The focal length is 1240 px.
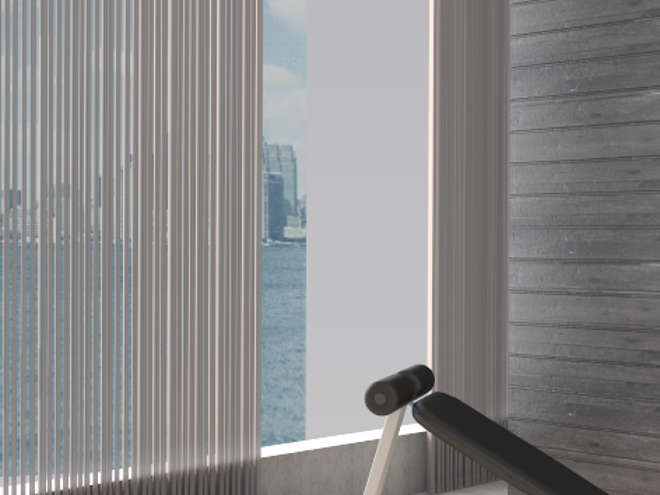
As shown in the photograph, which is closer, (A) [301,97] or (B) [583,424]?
(B) [583,424]

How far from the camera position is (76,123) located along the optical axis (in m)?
4.10

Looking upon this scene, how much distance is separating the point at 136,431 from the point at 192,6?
4.84 ft

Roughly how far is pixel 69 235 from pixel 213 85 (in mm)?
782

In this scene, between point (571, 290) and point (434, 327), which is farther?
point (434, 327)

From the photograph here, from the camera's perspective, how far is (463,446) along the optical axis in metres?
2.86

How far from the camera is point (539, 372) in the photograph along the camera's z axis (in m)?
4.77

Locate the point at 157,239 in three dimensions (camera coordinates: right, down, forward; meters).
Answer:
(-0.58, -0.03, 4.31)

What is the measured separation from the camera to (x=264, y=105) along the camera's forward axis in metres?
34.3

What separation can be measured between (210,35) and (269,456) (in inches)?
62.1

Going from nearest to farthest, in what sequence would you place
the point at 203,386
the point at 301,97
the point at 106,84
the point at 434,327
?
the point at 106,84 → the point at 203,386 → the point at 434,327 → the point at 301,97

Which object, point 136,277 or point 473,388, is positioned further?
point 473,388

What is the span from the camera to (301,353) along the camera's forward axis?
3449 cm

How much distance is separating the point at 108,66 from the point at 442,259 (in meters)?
1.75

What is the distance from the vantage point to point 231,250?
456 cm

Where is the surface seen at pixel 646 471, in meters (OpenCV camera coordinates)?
(1.15, 0.82, 4.41)

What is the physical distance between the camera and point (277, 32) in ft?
113

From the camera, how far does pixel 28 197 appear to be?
32.9 m

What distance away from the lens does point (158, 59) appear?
4310 millimetres

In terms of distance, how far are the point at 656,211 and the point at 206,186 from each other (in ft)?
5.28

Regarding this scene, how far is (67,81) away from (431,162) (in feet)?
5.73

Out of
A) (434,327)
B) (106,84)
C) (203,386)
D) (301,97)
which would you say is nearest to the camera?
(106,84)

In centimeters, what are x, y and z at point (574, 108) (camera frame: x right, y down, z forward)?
(93, -53, 465)
